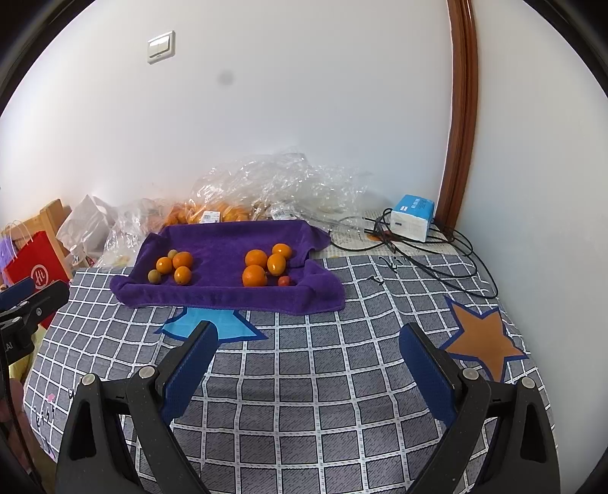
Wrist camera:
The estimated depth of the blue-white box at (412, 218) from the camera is 473 millimeters.
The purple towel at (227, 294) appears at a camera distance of 321 millimeters.
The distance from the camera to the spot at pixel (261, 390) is 233 millimeters.
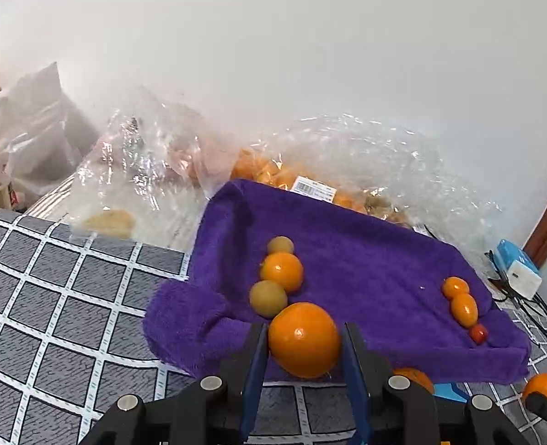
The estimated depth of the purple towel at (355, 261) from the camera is 298 millimeters.
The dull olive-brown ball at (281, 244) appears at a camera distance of 249 millimeters.
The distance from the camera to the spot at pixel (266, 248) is 257 millimeters.
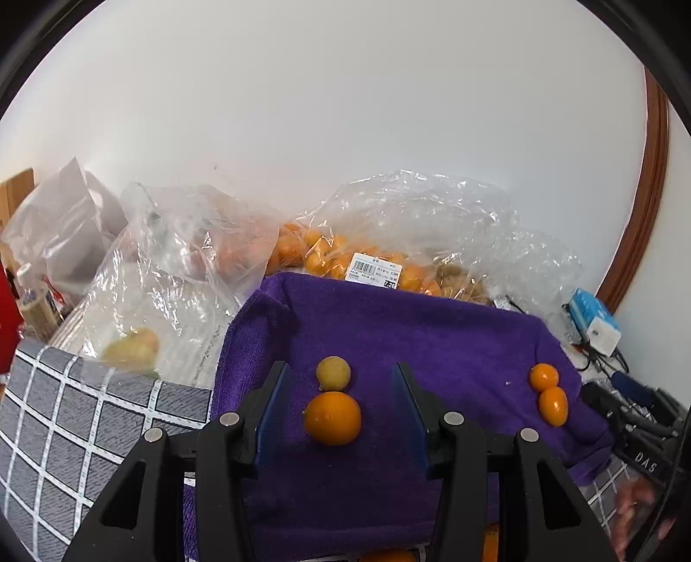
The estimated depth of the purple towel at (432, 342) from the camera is 250 millimeters.
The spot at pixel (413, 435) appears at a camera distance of 78 millimeters.
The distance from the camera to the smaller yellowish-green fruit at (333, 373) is 174 millimeters.
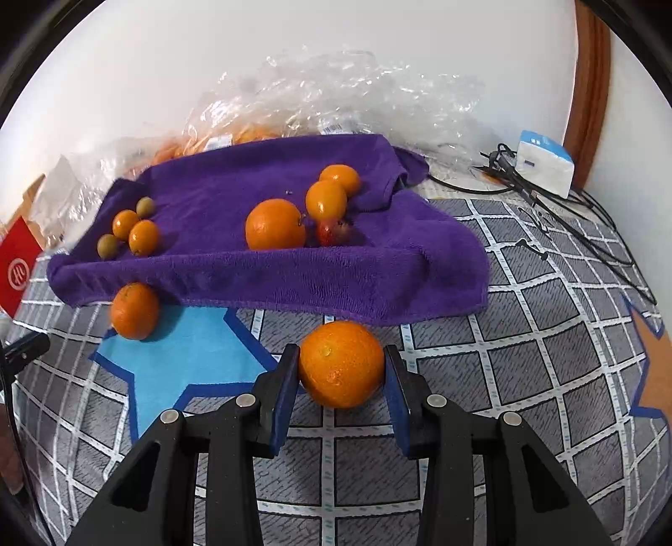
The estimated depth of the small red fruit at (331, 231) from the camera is 164 millimeters.
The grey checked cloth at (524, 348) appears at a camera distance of 121 millimeters.
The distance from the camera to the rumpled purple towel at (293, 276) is 134 millimeters.
